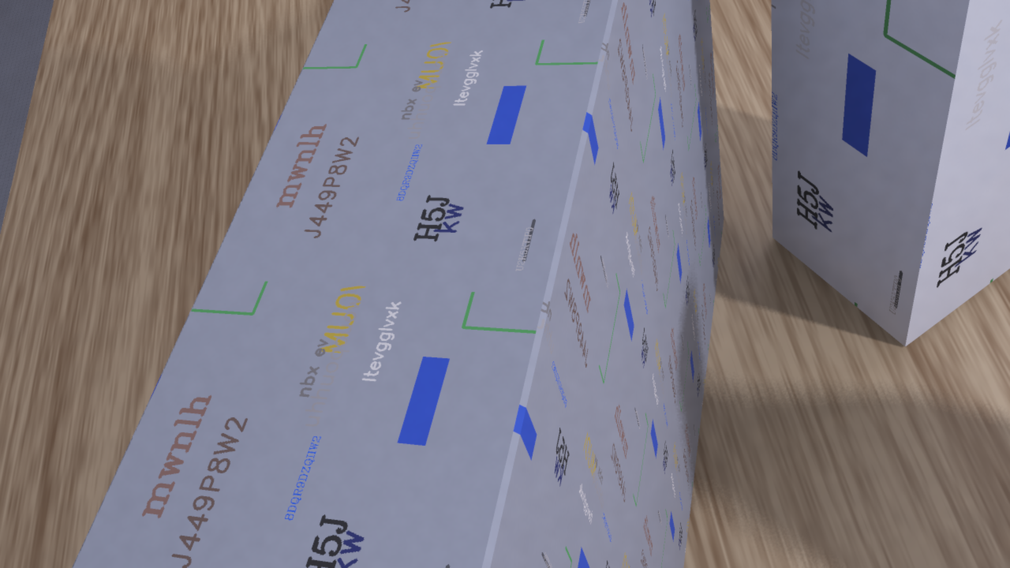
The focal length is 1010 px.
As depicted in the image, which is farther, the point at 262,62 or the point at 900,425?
the point at 262,62

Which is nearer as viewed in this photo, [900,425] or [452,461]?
[452,461]

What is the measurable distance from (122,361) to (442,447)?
34.2 centimetres

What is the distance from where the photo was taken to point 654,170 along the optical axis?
0.766ft

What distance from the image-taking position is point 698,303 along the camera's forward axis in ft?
1.11

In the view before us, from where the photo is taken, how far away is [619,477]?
209 millimetres

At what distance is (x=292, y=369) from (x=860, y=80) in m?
0.21

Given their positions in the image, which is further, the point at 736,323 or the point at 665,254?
the point at 736,323

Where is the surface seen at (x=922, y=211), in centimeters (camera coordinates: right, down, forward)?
(12.7, -2.2, 30.6)

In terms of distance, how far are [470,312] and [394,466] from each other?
2.6cm

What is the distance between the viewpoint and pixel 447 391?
0.14 m

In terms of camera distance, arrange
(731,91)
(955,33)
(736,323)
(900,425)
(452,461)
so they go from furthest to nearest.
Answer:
1. (731,91)
2. (736,323)
3. (900,425)
4. (955,33)
5. (452,461)

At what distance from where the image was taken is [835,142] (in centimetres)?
32.5

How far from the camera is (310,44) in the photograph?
1.782 feet

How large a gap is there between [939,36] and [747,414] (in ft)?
0.50

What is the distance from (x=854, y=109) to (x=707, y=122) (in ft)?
0.16

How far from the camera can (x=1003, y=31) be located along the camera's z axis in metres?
0.26

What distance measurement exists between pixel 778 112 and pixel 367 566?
0.857ft

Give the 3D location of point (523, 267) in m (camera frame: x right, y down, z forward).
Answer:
(0.003, -0.003, 0.150)

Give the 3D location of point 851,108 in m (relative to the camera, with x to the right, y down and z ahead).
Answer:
(0.106, -0.053, 0.307)

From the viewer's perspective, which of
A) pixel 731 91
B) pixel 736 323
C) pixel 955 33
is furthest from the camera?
pixel 731 91

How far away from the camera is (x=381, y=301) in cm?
15.2

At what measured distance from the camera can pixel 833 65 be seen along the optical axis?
0.990 feet
